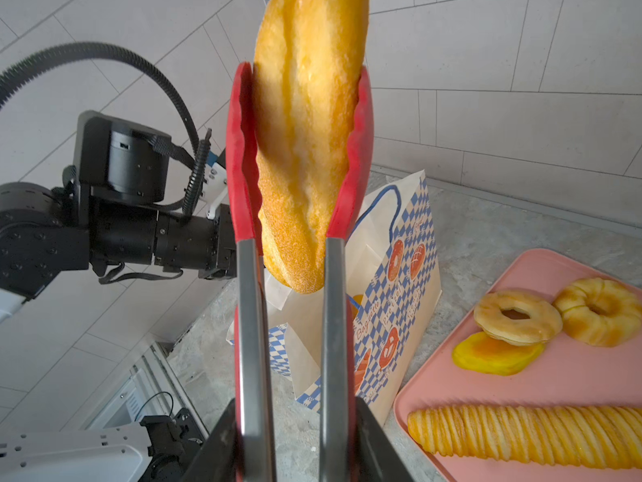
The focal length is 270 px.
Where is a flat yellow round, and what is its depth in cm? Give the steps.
Pixel: (496, 352)
Edge pixels: (494, 374), (500, 340)
Apparent size = √((500 − 494)² + (374 − 340)²) = 35 px
Actual size ≈ 4.7 cm
Distance from the camera = focal length × actual size ÷ apparent size = 270 × 4.7 ÷ 35 = 36.3 cm
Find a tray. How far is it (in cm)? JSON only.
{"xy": [578, 374], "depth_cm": 38.1}
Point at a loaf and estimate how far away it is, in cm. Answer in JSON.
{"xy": [308, 142], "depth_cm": 11.6}
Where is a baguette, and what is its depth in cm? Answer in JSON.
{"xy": [553, 433], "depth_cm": 34.0}
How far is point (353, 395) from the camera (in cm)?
7.7
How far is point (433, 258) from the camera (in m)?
0.422
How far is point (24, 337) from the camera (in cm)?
54.5
